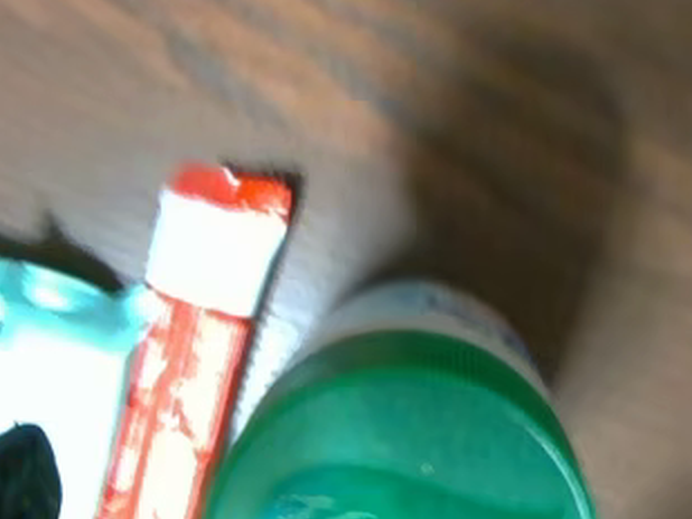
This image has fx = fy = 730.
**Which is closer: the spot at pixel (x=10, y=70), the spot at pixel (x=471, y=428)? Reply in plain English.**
The spot at pixel (x=471, y=428) is nearer.

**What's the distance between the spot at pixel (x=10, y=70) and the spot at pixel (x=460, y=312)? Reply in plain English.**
roughly 5.5 inches

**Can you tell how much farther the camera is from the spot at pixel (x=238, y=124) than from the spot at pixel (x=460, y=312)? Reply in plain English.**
The gap is 1.3 inches.

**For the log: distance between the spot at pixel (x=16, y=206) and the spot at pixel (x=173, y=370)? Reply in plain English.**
The distance is about 2.5 inches.

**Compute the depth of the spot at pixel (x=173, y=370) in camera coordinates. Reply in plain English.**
Roughly 7.7 inches from the viewpoint.

